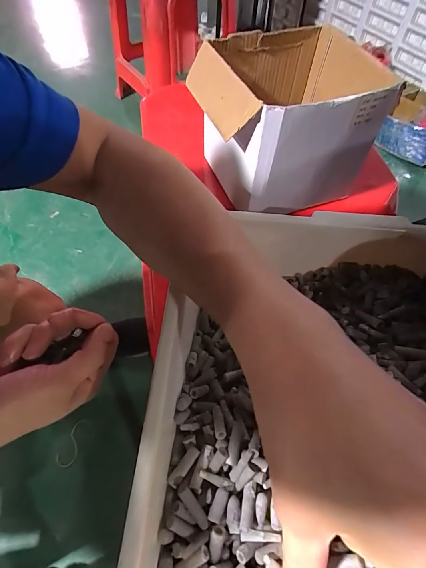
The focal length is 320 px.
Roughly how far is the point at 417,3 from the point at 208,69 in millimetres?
1018

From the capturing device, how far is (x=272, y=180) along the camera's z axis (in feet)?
0.942

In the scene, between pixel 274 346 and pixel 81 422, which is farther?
pixel 81 422

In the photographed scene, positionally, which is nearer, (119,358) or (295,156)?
(295,156)

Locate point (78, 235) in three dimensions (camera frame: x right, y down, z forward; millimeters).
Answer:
(-398, -144, 944)

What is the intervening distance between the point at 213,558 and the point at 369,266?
9.04 inches

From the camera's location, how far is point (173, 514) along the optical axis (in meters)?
0.164

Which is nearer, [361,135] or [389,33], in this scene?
[361,135]

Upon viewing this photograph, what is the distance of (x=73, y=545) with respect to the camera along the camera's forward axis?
0.554 meters

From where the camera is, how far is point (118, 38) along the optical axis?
1225 millimetres

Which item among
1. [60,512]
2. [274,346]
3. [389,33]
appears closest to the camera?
[274,346]

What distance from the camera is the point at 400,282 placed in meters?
0.256

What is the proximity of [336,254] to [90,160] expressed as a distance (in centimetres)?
20.6

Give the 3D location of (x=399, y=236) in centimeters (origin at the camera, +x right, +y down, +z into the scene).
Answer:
(14.5, -3.7, 24.9)

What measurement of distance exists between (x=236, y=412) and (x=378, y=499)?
104 millimetres

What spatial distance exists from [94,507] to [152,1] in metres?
1.417

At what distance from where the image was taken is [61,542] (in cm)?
55.6

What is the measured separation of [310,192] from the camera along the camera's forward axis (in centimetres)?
31.7

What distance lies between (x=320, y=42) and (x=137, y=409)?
2.245 feet

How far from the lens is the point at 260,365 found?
137mm

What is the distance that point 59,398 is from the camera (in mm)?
221

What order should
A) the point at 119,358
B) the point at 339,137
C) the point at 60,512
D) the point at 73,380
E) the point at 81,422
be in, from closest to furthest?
the point at 73,380, the point at 339,137, the point at 60,512, the point at 81,422, the point at 119,358

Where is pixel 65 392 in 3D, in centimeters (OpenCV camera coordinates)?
(-10.2, 7.5, 22.2)
